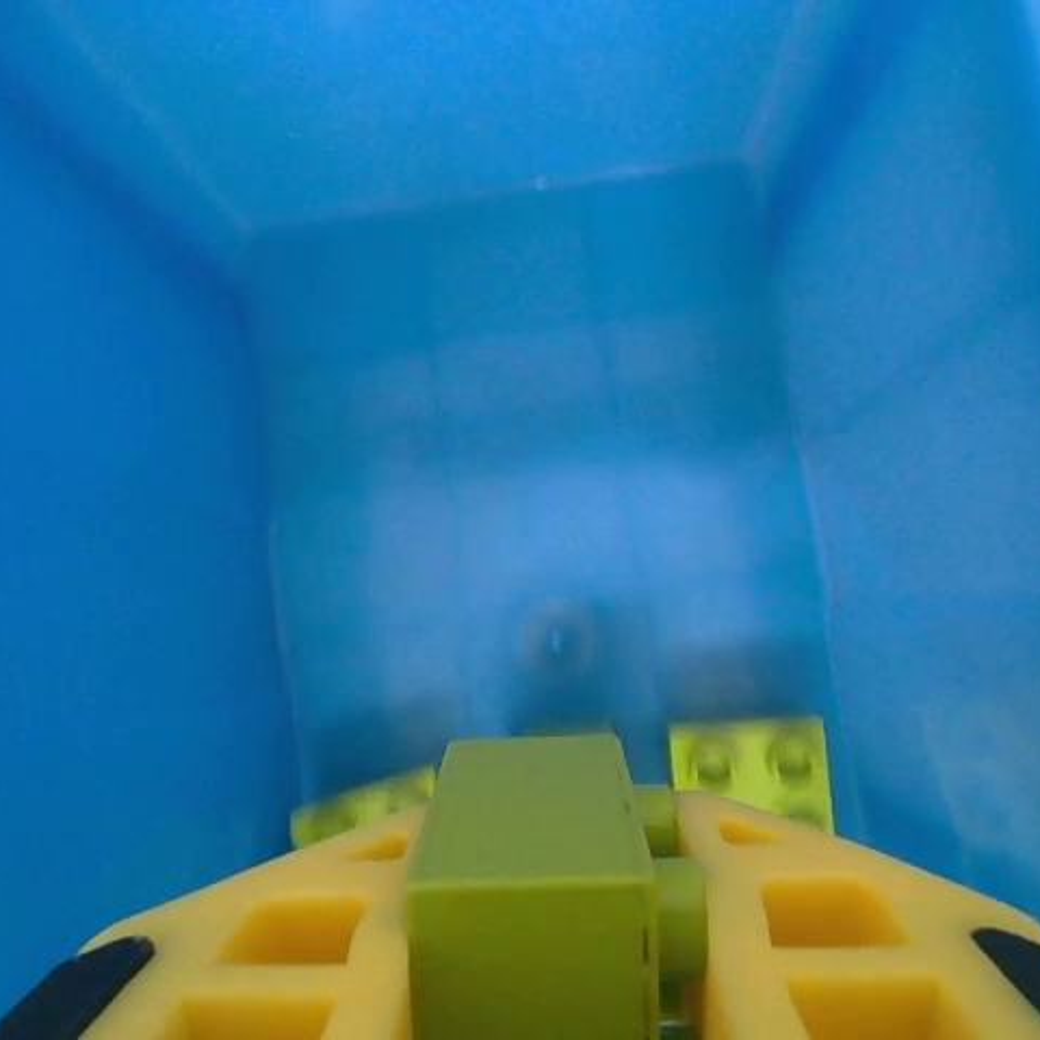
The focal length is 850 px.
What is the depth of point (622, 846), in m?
0.07
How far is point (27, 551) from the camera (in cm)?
11.1
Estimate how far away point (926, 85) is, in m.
0.12
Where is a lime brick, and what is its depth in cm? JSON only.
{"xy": [525, 867], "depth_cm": 6.3}
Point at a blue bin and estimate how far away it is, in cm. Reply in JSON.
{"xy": [70, 542], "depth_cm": 12.0}
